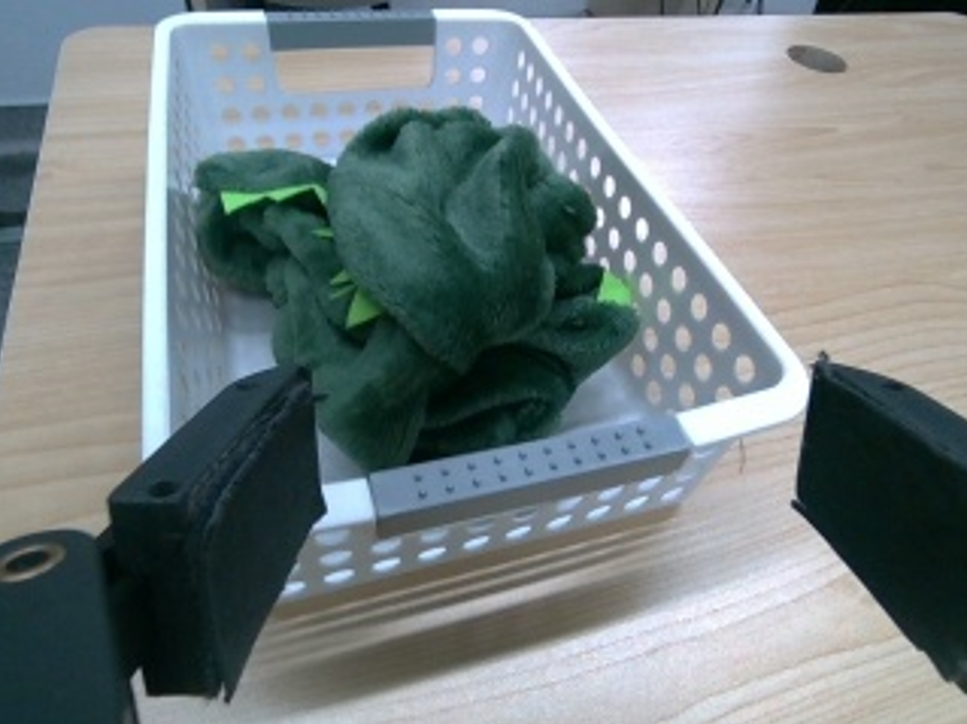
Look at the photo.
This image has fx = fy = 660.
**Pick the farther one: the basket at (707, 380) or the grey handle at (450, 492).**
The basket

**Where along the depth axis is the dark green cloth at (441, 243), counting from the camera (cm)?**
17.3 cm

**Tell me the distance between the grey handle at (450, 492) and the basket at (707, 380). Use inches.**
4.4 in

